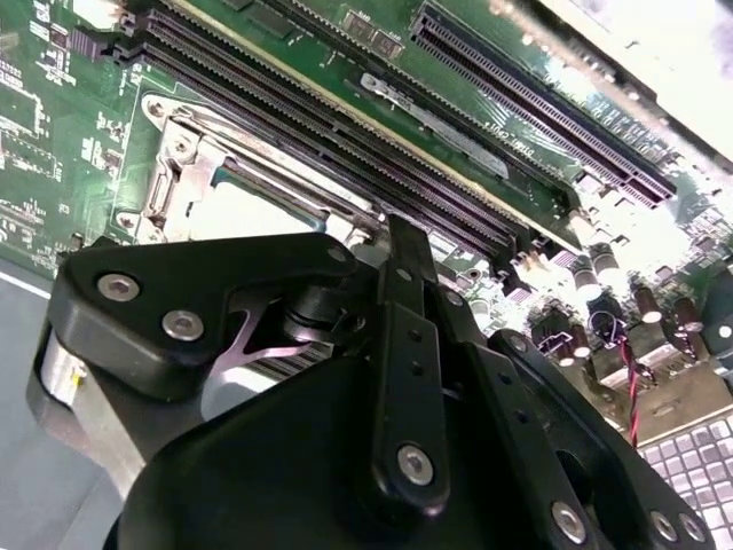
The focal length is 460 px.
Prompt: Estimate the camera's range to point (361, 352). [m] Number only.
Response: 0.097

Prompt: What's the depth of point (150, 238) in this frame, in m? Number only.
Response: 0.183

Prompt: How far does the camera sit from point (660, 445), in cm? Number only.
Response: 16.8

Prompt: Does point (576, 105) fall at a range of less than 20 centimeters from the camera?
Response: yep

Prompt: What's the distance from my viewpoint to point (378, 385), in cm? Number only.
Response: 7.7

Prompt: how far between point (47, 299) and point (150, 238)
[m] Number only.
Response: 0.077

